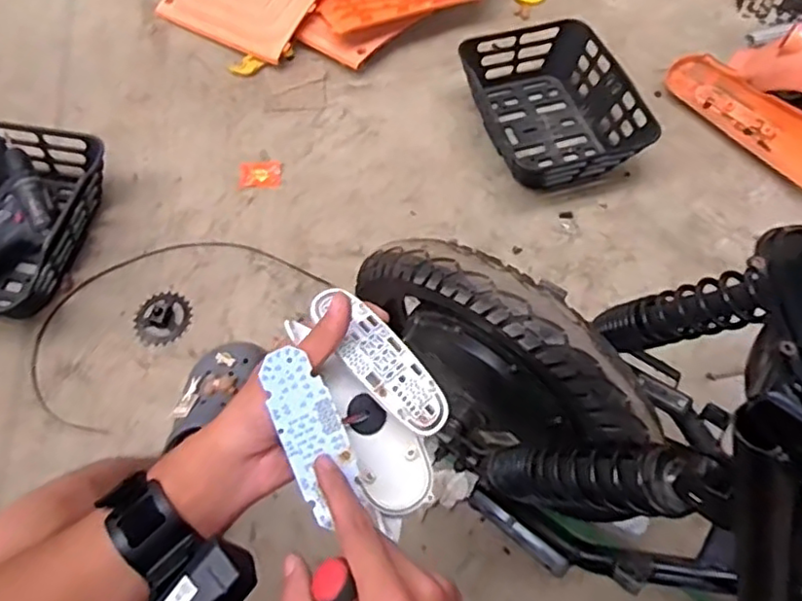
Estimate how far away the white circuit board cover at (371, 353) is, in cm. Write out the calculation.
Endpoints: (320, 292), (439, 431)
Real size ≈ 12.1 cm
Apparent size = sqrt((439 - 320)^2 + (431 - 292)^2) = 183 px
Focal length ≈ 620 px
Distance = focal length * real size / apparent size = 620 * 12.1 / 183 = 41.0 cm
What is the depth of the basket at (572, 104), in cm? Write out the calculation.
Endpoints: (506, 31), (599, 178)
Real size ≈ 32.0 cm
Apparent size = sqrt((599 - 506)^2 + (178 - 31)^2) = 174 px
Distance = focal length * real size / apparent size = 620 * 32.0 / 174 = 114.0 cm
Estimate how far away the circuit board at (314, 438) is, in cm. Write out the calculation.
Endpoints: (266, 355), (334, 527)
Real size ≈ 11.2 cm
Apparent size = sqrt((334 - 266)^2 + (527 - 355)^2) = 185 px
Distance = focal length * real size / apparent size = 620 * 11.2 / 185 = 37.5 cm
